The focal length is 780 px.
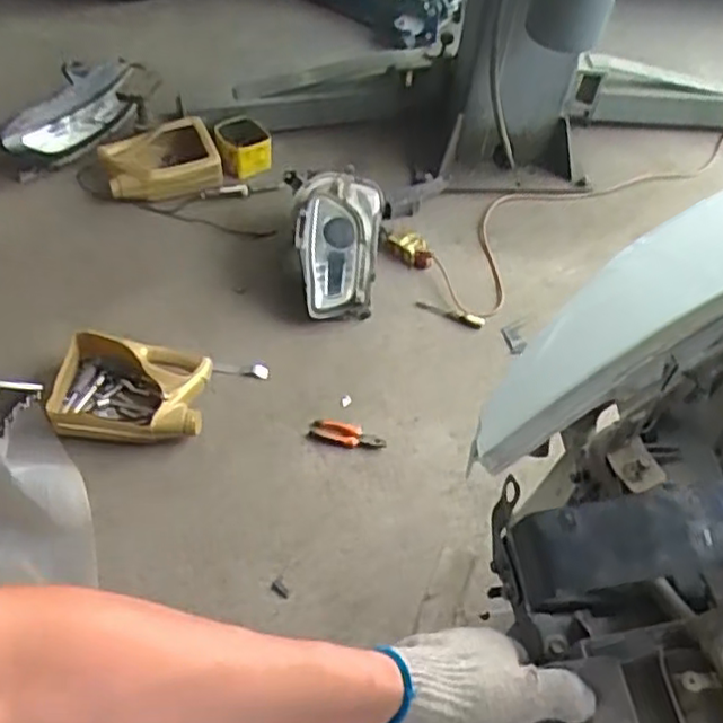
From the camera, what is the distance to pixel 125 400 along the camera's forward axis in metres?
1.596

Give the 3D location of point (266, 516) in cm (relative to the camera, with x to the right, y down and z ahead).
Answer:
(-18.6, 30.3, 152.8)

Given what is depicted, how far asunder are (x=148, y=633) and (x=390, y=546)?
1137mm

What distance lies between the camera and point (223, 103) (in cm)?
219.0

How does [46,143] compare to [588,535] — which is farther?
[46,143]

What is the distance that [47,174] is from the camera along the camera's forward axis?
221.4cm

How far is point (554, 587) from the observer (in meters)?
0.523

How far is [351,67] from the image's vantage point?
2.195 m

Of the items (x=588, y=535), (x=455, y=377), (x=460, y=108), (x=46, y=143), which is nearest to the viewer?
(x=588, y=535)

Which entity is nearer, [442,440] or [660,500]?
[660,500]

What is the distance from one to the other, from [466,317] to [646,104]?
36.88 inches

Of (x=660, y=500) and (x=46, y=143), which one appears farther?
(x=46, y=143)

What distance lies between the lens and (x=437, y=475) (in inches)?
61.11

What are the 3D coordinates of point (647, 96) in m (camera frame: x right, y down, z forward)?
(0.800, -0.740, 2.175)

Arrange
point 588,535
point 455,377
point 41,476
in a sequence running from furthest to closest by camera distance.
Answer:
1. point 455,377
2. point 41,476
3. point 588,535

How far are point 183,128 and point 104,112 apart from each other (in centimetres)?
29.1

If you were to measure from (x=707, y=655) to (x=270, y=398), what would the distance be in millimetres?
1217

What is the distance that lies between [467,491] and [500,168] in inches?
38.19

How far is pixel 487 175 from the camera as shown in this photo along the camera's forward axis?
2.081m

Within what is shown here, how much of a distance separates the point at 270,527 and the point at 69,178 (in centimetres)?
120.6

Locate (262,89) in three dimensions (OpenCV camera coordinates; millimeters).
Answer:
(-278, -762, 2179)

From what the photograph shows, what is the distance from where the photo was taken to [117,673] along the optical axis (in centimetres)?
33.5

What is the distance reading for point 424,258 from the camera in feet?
6.180
